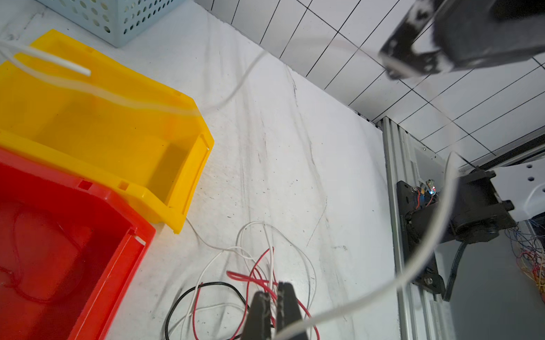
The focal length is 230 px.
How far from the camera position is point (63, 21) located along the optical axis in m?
0.293

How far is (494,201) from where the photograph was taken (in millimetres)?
350

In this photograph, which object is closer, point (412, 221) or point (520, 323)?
point (412, 221)

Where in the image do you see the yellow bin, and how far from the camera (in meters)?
[188, 181], 0.245 meters

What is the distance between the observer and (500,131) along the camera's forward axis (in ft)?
1.935

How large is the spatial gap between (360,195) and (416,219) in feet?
0.349

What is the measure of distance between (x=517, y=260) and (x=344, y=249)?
588 millimetres

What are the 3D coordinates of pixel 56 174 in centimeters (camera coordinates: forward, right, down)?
(15.3, -14.9, 0.3)

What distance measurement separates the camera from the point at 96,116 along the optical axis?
258 millimetres

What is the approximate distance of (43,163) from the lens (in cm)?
15.4

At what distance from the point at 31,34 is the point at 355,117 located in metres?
0.568

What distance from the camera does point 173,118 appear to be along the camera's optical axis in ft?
0.853

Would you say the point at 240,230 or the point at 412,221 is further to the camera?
the point at 412,221

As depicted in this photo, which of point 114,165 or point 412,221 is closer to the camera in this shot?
point 114,165

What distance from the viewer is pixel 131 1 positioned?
29.0 cm

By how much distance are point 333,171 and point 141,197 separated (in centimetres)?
33.1

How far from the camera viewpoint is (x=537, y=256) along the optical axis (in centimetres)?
67.3

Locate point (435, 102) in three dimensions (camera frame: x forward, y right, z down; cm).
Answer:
(57.6, 38.2, -14.9)
